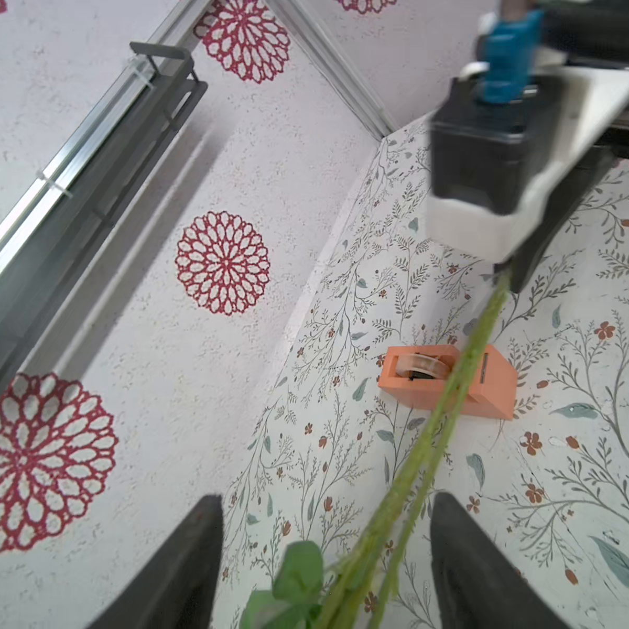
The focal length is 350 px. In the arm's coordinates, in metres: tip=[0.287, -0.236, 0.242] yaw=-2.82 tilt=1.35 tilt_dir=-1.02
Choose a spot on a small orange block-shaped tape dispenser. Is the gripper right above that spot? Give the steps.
Small orange block-shaped tape dispenser: at (490, 400)
Going straight down, the gripper lands at: (611, 606)
Gap right in the image ≈ -0.017 m
Gap up in the image ≈ 0.124 m
Image right, in the arm's axes = (cos(yaw), sin(yaw)) = (cos(-2.82), sin(-2.82)) = (-0.949, -0.316)
Image up, in the arm's axes = (-sin(yaw), cos(yaw)) = (0.316, -0.949)
Move = gap right × image right + gap up × image up = -0.017 × (-0.949, -0.316) + 0.124 × (0.316, -0.949) = (0.055, -0.112) m
New position = tip + move = (0.287, -0.236) + (0.055, -0.112) = (0.342, -0.348) m
Distance to move = √(0.055² + (-0.112)²) = 0.125 m
Lined up (within 0.02 m)? 0.125 ≥ 0.02, so no
